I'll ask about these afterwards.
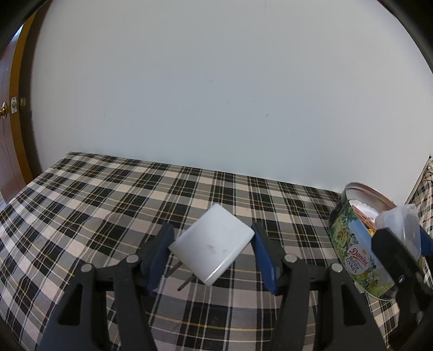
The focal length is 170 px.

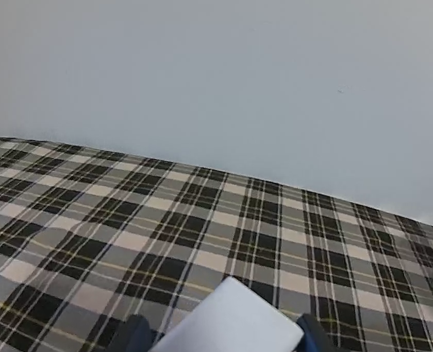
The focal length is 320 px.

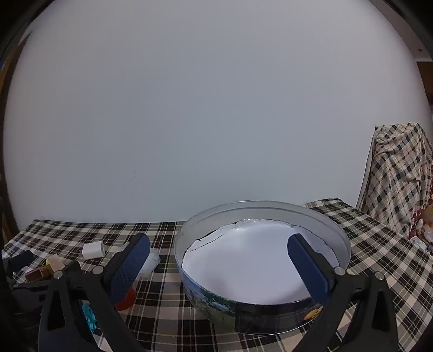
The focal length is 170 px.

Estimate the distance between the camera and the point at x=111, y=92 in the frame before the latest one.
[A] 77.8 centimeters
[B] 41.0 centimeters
[B]

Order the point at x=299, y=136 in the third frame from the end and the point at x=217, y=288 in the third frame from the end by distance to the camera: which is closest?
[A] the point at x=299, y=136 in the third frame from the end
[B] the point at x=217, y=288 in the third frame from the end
[B]

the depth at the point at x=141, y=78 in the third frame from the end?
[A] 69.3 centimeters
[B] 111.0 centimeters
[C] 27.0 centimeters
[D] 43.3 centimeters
[C]

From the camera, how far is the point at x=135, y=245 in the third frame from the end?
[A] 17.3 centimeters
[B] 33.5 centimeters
[A]

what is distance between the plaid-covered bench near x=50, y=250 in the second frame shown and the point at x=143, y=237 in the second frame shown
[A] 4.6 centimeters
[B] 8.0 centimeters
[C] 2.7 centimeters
[B]

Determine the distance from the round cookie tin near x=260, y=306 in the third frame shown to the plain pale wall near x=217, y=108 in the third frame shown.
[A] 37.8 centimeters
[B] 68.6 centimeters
[A]

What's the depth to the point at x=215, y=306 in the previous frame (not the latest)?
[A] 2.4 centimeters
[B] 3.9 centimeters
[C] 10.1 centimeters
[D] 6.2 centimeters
[C]

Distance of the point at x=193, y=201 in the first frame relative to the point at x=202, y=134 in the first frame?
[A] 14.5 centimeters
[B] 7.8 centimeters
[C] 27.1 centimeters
[A]

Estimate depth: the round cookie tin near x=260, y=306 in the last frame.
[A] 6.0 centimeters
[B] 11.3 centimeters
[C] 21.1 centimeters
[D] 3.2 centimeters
[B]

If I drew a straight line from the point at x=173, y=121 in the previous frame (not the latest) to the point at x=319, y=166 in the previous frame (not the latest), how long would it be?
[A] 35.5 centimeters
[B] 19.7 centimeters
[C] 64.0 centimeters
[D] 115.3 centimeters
[B]

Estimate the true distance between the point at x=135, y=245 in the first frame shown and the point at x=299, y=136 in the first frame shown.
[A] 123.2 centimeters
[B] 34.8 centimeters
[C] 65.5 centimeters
[B]

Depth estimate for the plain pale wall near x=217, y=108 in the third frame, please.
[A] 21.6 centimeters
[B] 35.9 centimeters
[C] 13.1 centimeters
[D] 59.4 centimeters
[B]

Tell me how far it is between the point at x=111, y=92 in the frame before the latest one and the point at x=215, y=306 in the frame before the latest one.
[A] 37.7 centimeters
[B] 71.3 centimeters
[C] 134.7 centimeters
[A]

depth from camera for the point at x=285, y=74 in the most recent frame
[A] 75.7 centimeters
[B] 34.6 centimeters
[B]

